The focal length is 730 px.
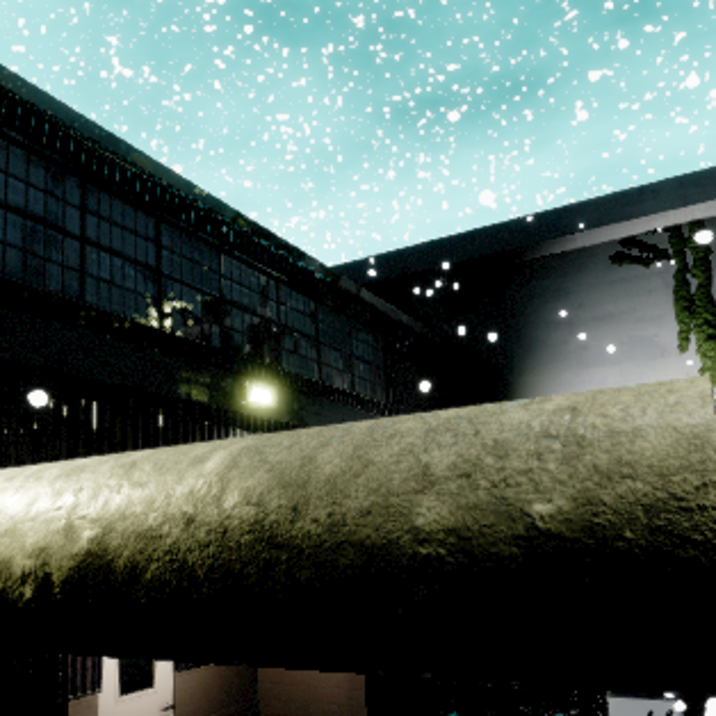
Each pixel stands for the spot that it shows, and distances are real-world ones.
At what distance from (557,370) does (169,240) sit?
11.8 meters

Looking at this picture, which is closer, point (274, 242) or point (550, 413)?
point (550, 413)

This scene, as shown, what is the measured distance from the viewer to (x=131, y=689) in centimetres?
942

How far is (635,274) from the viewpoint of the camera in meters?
17.8

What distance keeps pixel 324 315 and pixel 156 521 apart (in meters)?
9.44

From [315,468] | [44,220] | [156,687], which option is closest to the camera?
[315,468]

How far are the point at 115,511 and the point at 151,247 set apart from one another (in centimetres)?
587

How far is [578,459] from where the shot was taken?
239 centimetres

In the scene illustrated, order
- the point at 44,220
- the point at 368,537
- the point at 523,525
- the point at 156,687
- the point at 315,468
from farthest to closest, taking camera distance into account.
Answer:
the point at 156,687
the point at 44,220
the point at 315,468
the point at 368,537
the point at 523,525

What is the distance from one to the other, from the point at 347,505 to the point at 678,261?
54.3 feet

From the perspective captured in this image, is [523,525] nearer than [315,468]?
Yes

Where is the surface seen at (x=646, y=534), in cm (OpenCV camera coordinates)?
(82, 52, 221)

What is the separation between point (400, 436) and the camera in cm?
280

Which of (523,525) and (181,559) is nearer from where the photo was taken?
(523,525)

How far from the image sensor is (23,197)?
22.6ft

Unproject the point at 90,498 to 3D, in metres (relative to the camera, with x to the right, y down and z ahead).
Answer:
(-1.28, 0.67, 3.30)

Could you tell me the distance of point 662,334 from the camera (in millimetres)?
17327

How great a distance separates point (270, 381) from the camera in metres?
10.1

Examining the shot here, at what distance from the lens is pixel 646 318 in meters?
17.5

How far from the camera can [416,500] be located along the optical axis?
2.55 meters

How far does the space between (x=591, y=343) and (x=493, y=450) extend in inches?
636

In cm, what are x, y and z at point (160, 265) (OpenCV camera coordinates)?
(-241, -108, 861)

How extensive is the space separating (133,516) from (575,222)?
16.1 meters
